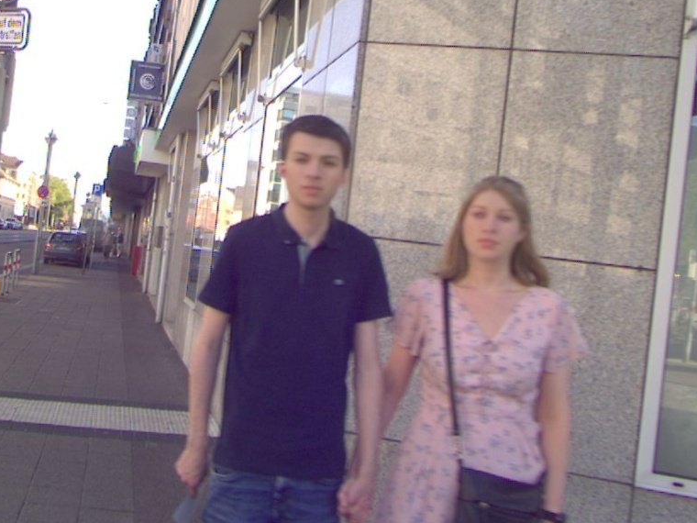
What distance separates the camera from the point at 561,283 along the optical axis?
2.45m

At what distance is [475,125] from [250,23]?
12.7 feet

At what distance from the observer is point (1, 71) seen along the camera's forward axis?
20.9 feet

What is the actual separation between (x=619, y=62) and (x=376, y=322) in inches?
84.6

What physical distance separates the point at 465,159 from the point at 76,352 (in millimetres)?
7872

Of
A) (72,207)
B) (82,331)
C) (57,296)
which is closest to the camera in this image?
(82,331)

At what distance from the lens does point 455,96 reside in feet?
13.6

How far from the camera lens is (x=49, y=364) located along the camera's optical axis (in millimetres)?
9546

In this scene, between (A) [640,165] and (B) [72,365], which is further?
(B) [72,365]

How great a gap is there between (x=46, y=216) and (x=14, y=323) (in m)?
15.0

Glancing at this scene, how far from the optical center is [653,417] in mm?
3976

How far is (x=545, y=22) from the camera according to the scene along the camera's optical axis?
4.12m

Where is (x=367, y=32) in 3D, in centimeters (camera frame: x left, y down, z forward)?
(-7, -102, 420)

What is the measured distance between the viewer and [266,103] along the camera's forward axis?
678 centimetres

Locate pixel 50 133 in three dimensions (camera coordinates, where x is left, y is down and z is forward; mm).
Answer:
(9511, -3924, 27767)

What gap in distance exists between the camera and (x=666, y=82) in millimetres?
4035

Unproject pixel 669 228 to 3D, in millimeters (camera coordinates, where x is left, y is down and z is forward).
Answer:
(-1302, -137, 4008)

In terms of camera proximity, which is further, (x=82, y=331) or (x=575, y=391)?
(x=82, y=331)

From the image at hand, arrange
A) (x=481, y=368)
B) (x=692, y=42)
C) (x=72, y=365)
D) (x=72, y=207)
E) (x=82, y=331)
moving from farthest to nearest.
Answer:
(x=72, y=207) > (x=82, y=331) > (x=72, y=365) > (x=692, y=42) > (x=481, y=368)

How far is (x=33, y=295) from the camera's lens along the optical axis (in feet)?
65.3

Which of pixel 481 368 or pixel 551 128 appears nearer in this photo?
pixel 481 368

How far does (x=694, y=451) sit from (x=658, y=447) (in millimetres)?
144

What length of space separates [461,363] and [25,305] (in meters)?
16.4
